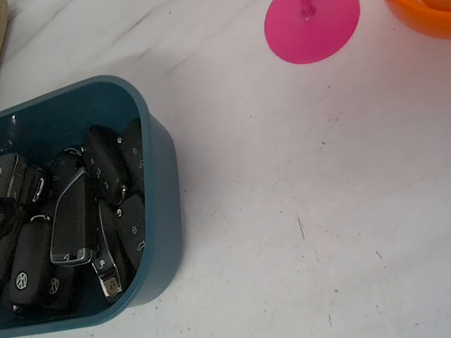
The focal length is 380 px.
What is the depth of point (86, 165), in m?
0.318
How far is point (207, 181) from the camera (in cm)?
30.1
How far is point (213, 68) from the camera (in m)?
0.327
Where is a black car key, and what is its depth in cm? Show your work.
Pixel: (105, 165)
Edges: (93, 125), (117, 203)
Span in the image = √((117 - 93)² + (203 - 125)²) = 82 px
Actual span ≈ 6.5 cm
Distance = focal length × actual span / span in the image = 380 × 6.5 / 82 = 30.1 cm
